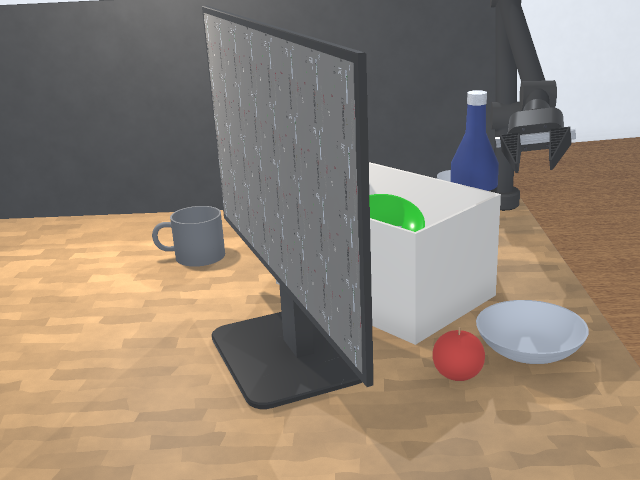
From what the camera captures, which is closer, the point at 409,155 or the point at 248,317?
the point at 248,317

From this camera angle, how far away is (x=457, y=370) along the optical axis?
0.938 m

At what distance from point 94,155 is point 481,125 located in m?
0.987

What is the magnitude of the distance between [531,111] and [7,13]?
1.149 meters

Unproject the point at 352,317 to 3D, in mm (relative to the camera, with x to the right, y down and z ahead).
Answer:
(33, 79, 763)

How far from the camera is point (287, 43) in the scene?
78.8 centimetres

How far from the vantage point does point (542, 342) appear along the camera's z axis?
1.037 metres

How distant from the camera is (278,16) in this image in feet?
5.367

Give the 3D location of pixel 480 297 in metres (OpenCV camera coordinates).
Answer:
(0.247, 0.089, 1.149)

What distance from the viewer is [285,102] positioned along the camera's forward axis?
83.1cm

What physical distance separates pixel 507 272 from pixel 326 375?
432 millimetres

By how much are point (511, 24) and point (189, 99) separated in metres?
0.729

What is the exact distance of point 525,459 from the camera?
82.2 centimetres

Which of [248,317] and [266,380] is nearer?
[266,380]

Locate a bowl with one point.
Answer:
(532, 330)

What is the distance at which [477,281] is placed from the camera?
3.709 feet

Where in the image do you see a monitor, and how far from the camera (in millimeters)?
(294, 204), 870 millimeters

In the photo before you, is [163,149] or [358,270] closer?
[358,270]

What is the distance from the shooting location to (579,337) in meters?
1.005
